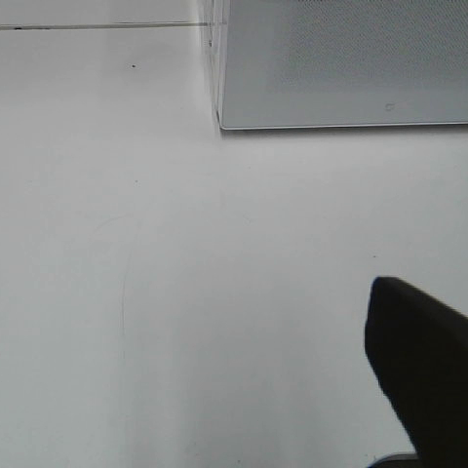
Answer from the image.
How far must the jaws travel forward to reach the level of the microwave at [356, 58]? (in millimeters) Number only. 381
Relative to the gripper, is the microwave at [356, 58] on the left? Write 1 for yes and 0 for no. 0
